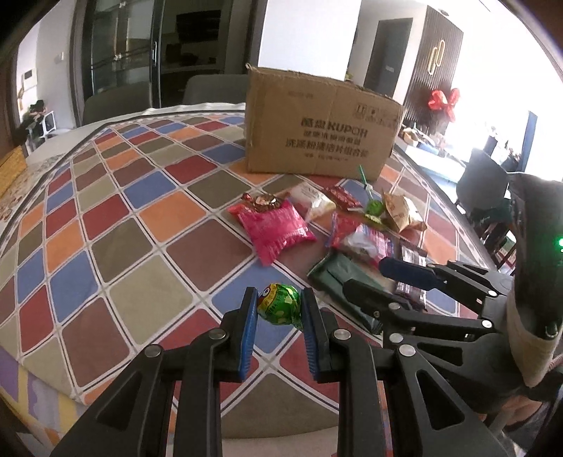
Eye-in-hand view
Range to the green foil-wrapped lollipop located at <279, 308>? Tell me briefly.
Around 10.5 centimeters.
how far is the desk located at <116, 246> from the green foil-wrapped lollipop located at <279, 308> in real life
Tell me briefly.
About 20.1 centimeters apart.
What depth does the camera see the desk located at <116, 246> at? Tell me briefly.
19.0 centimeters from the camera.
